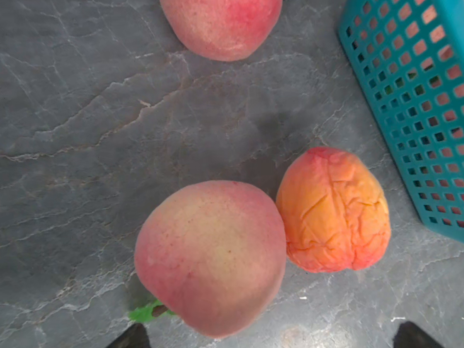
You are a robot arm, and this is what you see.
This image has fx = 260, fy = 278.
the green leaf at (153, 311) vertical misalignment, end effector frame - 2.2 cm down.
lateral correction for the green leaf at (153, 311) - Left.
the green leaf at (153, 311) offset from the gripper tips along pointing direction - 2.7 cm.
